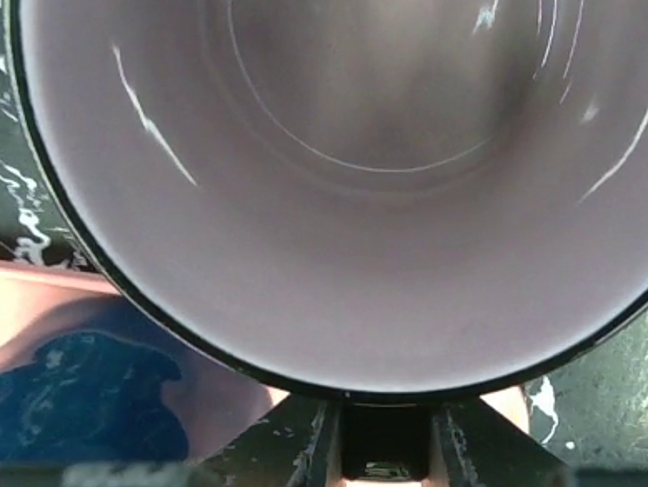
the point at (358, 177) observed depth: 149 millimetres
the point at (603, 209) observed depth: 97 millimetres
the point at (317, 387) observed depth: 93 millimetres
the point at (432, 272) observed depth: 109 millimetres
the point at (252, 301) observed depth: 100 millimetres
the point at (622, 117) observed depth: 101 millimetres
